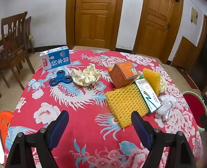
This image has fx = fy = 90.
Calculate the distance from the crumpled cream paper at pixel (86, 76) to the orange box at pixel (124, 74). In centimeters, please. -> Approx. 9.5 cm.
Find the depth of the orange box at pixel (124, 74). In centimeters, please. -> Approx. 18.3 cm.
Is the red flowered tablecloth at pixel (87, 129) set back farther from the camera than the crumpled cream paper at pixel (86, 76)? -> No.
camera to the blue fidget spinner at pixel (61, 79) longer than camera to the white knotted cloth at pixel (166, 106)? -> Yes.
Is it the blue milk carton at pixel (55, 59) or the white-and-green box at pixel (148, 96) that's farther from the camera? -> The blue milk carton.
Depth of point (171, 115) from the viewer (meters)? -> Approx. 0.195 m.
